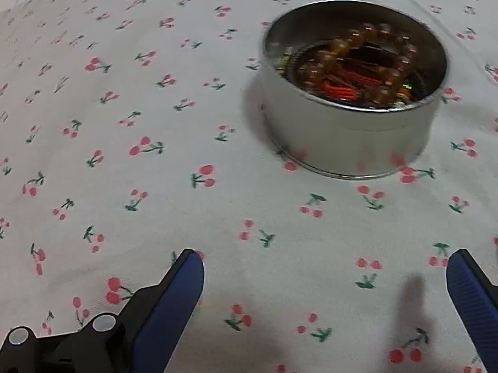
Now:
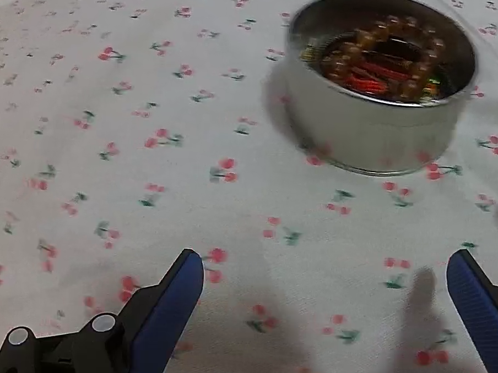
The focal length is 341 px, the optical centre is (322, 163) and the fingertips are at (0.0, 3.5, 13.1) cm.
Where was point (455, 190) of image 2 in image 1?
[429, 192]
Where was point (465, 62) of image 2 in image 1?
[437, 67]
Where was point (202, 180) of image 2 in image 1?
[183, 185]
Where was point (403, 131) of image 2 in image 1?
[376, 136]
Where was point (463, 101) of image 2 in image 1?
[437, 105]
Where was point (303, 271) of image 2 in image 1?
[279, 271]
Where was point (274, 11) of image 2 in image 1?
[255, 20]
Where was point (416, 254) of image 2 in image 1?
[389, 255]
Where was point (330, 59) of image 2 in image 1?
[306, 67]
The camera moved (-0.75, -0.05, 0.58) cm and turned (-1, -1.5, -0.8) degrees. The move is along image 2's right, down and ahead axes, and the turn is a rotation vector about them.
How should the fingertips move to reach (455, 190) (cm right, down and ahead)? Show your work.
Same point in image 1: (429, 192)
Lens distortion: too large to triangulate
Depth by eye ~ 15.7 cm
Right of the camera ~ 6.5 cm
Down from the camera ~ 1.3 cm
From the fingertips = (right, down, depth) - fingertips = (6.5, 1.3, 15.7) - (0.0, 3.5, 13.1) = (6.5, -2.2, 2.6) cm
Between the fingers? no
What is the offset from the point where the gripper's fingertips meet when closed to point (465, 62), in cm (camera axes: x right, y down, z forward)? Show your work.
Same point in image 1: (437, 67)
Lens distortion: too large to triangulate
Depth by eye ~ 15.9 cm
Right of the camera ~ 7.4 cm
Down from the camera ~ -5.2 cm
From the fingertips = (right, down, depth) - fingertips = (7.4, -5.2, 15.9) - (0.0, 3.5, 13.1) = (7.4, -8.7, 2.8) cm
Between the fingers? no
